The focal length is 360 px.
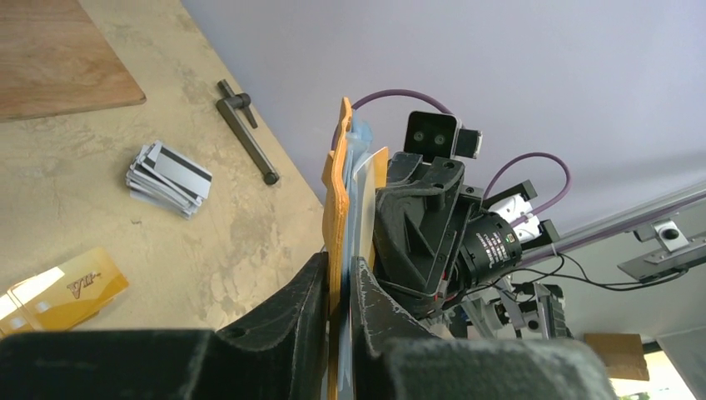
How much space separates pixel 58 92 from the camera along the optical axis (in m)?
0.444

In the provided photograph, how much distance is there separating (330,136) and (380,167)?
0.697 m

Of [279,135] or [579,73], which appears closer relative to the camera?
[579,73]

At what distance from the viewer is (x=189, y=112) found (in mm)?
639

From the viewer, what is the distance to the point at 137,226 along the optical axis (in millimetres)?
463

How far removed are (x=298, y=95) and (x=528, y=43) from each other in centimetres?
49.0

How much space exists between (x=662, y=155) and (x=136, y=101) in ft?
3.130

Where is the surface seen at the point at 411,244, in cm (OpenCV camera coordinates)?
(3.2, 2.5, 21.5)

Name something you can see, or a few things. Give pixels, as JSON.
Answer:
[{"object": "orange cover", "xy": [336, 183]}]

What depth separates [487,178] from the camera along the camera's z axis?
0.805 meters

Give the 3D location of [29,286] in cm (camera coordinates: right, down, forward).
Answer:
(-30.0, 7.6, 32.2)

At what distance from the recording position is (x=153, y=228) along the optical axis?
48.2 centimetres

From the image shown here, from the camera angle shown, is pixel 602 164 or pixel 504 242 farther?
pixel 602 164

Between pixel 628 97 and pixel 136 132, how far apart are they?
0.861 m

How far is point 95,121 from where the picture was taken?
1.570ft

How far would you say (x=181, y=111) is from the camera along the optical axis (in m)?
0.622

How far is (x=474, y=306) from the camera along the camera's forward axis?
147.1cm

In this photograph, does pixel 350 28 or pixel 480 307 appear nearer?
pixel 350 28
